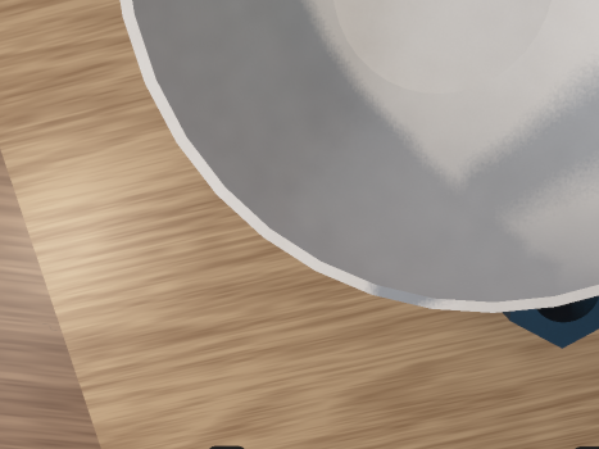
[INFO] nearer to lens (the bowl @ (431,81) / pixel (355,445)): The bowl @ (431,81)
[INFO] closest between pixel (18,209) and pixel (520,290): Pixel (520,290)
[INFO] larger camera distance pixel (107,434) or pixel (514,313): Pixel (107,434)
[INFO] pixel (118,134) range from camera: 21.4 centimetres
